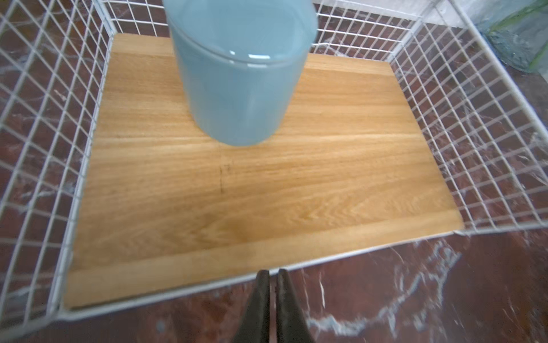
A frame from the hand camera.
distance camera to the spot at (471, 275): 0.17 m.
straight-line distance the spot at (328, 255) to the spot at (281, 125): 0.10 m.
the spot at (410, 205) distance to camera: 0.17 m.
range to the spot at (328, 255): 0.14 m.
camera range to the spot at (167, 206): 0.12 m.
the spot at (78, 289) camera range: 0.10 m.
